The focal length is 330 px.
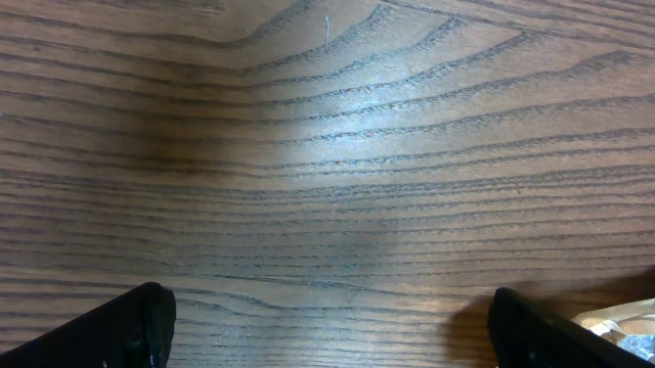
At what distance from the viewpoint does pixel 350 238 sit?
0.494ft

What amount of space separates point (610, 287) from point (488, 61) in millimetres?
140

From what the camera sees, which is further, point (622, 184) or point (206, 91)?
point (622, 184)

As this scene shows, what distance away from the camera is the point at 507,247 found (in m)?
0.162

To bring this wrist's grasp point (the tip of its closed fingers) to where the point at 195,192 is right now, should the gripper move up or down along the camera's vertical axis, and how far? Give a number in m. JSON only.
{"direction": "up", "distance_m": 0.030}

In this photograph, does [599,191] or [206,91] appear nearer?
[206,91]

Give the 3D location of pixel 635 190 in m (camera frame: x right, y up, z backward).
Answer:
(0.154, -0.003, -0.166)

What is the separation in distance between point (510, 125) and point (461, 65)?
0.118 ft

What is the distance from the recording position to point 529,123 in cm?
15.1

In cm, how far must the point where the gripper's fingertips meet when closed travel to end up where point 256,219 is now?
6.0

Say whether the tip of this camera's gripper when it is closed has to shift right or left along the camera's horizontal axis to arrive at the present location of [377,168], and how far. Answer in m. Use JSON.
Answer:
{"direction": "right", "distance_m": 0.022}

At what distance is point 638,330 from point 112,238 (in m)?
0.269

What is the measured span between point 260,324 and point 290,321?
14 mm

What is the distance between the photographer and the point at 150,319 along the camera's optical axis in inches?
3.43

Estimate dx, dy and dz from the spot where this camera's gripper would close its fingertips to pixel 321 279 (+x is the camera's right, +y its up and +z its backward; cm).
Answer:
(-0.2, -1.0, -5.7)

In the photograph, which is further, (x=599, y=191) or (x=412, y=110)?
(x=599, y=191)

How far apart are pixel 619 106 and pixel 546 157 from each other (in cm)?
4.2

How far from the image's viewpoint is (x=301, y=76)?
134mm

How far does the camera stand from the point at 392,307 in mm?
161

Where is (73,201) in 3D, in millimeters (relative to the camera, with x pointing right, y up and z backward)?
(-103, -7, -132)

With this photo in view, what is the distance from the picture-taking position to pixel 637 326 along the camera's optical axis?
18.0cm

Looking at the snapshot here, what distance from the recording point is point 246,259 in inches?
5.75

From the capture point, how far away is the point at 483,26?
13.9 centimetres

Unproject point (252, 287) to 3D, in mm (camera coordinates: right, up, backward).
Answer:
(-35, -46, -149)

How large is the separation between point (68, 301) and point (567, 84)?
0.239 m
